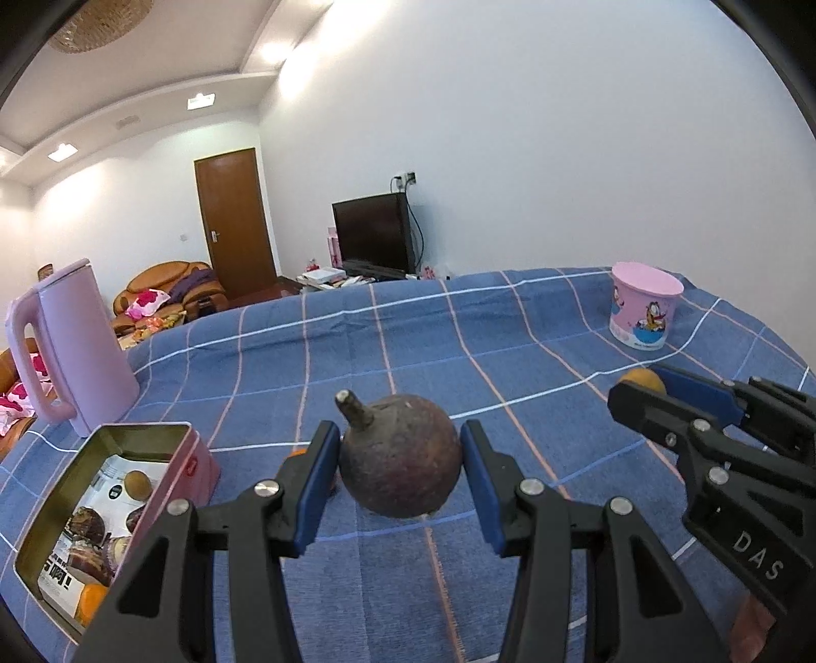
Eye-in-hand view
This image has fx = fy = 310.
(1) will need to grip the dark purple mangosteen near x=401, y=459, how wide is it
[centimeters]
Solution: 4.3cm
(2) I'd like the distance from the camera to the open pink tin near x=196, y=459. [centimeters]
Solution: 18.3cm
